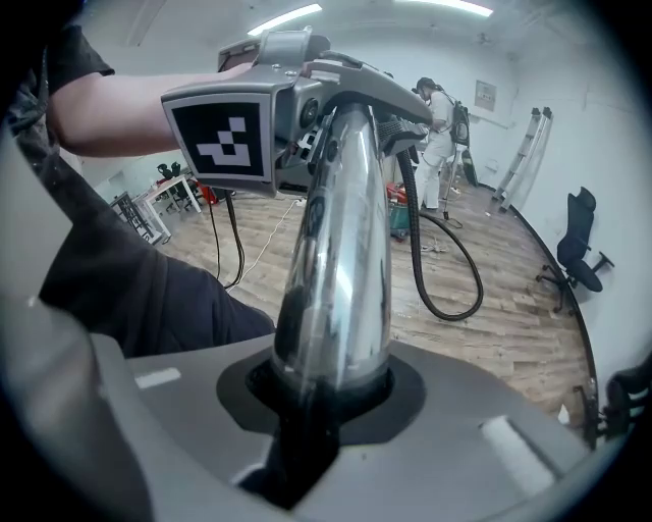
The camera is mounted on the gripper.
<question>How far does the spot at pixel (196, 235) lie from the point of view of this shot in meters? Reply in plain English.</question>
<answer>The depth is 1.75 meters.</answer>
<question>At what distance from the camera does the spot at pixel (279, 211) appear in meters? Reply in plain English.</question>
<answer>Looks like 1.91 meters.</answer>
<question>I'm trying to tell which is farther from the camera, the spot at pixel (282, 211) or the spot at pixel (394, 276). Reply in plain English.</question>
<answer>The spot at pixel (282, 211) is the farther one.</answer>
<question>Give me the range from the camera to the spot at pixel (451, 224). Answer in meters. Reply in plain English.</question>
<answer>Around 1.47 meters.</answer>
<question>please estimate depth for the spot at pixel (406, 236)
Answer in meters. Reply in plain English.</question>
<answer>1.34 meters.</answer>
